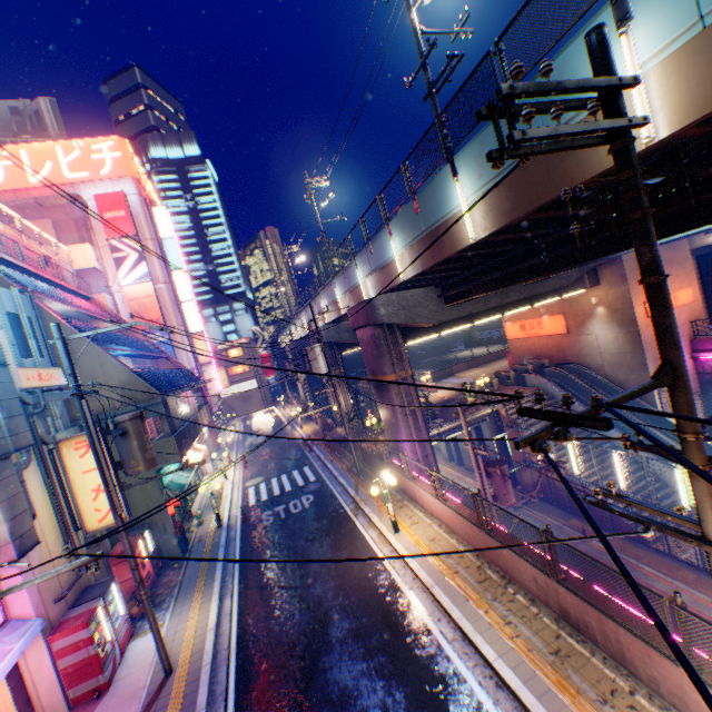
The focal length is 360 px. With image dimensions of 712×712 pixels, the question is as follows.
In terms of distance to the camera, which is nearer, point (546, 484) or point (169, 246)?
point (546, 484)

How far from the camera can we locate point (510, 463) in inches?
1008

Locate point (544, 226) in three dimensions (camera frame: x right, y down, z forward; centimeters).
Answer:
(616, -424, 1163)

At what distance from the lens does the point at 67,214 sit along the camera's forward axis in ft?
111

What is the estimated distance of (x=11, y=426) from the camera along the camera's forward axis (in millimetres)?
9828

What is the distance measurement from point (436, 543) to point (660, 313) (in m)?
10.7

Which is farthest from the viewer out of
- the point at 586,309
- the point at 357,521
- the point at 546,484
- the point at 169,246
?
the point at 169,246

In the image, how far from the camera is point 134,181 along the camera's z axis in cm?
3556

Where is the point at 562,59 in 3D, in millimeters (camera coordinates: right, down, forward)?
(4058, -5830, 7000)

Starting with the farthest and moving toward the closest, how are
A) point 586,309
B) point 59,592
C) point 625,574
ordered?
1. point 586,309
2. point 59,592
3. point 625,574

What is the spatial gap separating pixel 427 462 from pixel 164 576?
13317mm

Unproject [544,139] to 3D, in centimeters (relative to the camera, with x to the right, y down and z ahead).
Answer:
(181, -208, 342)

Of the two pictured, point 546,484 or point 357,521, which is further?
point 546,484

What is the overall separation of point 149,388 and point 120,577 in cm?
752

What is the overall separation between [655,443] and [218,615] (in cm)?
1413

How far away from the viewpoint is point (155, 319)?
3478cm

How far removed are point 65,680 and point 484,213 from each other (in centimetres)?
1718

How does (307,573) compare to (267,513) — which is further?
(267,513)

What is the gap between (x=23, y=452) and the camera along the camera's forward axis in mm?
10602

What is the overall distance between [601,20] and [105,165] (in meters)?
42.3

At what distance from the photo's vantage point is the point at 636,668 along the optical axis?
21.4ft

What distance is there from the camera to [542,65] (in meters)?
3.42

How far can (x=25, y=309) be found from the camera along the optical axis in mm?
12844
